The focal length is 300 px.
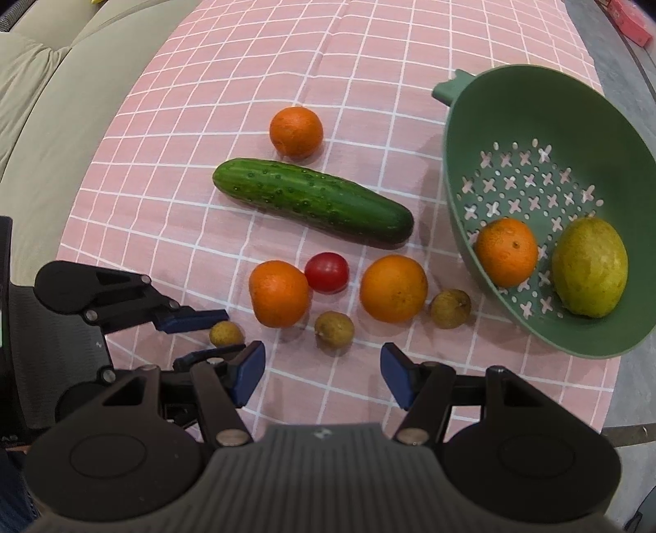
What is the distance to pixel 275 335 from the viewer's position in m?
0.224

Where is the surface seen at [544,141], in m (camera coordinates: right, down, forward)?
(0.188, -0.115, 0.190)

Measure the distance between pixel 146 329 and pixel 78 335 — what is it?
126 mm

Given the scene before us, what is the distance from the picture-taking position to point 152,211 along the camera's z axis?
0.267m

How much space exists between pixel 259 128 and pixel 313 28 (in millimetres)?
160

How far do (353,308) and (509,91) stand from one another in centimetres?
19.7

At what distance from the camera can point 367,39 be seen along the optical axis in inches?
10.00

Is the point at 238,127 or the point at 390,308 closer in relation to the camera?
the point at 390,308

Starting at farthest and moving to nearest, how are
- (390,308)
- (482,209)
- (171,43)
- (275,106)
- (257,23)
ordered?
1. (171,43)
2. (257,23)
3. (275,106)
4. (482,209)
5. (390,308)

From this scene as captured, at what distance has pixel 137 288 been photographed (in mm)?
175

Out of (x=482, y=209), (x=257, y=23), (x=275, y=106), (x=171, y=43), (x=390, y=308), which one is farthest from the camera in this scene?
(x=171, y=43)

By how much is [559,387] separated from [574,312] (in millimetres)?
65

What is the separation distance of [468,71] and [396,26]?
10.2cm

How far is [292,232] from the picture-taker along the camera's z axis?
23.3 cm

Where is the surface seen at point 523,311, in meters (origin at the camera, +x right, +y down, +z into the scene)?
(0.146, 0.026, 0.188)

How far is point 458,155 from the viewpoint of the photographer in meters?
0.178

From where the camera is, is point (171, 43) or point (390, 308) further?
point (171, 43)

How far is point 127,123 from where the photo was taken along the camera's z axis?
0.306 meters

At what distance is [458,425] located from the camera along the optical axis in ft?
0.598

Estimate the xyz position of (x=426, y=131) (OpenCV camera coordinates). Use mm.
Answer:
(87, -122, 226)

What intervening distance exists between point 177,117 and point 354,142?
20.7 centimetres

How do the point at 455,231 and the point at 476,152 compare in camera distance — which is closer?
the point at 455,231

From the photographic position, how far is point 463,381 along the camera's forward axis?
8.6 centimetres
